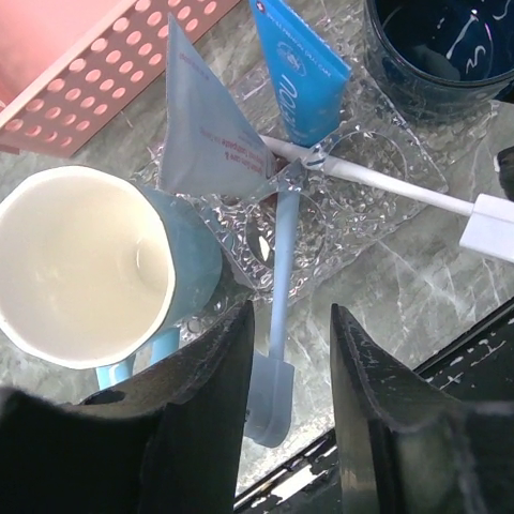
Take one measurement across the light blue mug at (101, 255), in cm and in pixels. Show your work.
Real size ≈ 7.9 cm
Edges: (65, 366), (127, 181)
Size in the image = √((127 − 65)² + (366 − 181)²) = 195 px
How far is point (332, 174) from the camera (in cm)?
22.5
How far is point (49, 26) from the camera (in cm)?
29.8
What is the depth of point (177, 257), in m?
0.187
